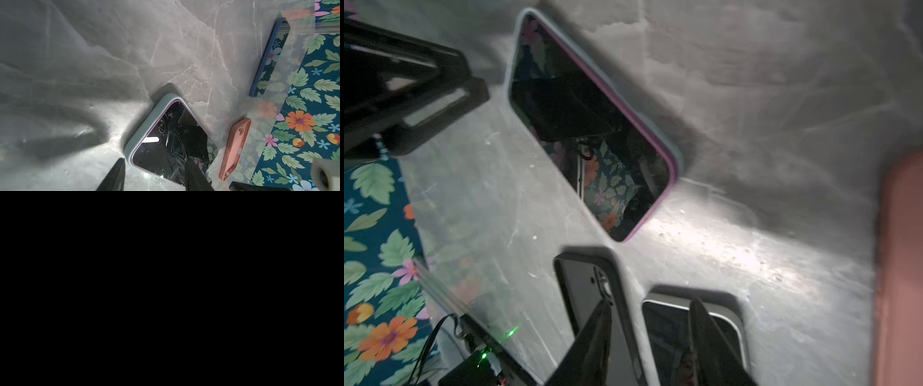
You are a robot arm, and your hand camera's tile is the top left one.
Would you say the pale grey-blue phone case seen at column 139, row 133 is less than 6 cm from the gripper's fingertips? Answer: yes
